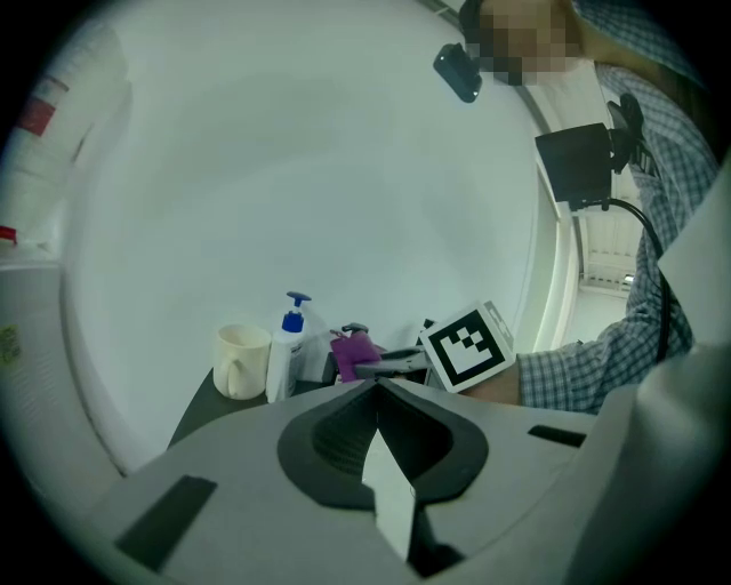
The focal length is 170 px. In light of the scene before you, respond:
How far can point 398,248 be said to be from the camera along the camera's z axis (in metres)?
0.345

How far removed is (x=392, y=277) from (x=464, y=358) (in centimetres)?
23.7

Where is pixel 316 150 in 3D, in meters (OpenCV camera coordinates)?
(-0.090, -0.252, 0.246)

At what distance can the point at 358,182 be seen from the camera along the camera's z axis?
0.287 metres

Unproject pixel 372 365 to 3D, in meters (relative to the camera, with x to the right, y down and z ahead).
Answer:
(0.006, 0.093, 0.212)

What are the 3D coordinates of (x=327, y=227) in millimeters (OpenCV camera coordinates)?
(-71, -113, 283)

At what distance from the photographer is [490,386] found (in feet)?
0.440

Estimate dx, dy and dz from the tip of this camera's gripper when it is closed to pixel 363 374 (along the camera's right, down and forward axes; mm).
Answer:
(-14, 54, 106)

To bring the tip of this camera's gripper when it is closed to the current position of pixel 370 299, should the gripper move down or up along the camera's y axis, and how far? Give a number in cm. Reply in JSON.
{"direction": "up", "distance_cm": 4.0}

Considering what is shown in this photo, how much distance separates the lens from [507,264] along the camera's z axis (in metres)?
0.553

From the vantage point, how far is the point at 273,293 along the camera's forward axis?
267 mm

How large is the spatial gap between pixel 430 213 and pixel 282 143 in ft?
1.077

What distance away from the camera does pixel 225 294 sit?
0.769 feet

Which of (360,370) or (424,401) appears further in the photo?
(360,370)

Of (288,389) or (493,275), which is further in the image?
(493,275)

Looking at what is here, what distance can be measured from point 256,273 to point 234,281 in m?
0.039

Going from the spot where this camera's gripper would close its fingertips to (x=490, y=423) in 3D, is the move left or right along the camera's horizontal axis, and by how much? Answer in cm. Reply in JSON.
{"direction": "right", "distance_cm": 3.7}

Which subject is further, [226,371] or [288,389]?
[288,389]

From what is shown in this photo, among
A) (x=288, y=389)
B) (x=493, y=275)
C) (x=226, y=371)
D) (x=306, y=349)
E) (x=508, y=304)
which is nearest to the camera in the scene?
(x=226, y=371)

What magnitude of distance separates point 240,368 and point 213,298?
12.5 centimetres

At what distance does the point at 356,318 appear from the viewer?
1.103 ft

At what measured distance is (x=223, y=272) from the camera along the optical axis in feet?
0.746

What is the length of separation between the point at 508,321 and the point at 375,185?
0.775 meters

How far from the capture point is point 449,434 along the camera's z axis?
0.152ft

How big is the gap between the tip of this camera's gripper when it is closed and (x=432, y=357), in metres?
0.065

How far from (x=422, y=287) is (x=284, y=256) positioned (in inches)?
11.53

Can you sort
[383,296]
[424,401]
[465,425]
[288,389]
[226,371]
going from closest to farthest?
[465,425] → [424,401] → [226,371] → [288,389] → [383,296]
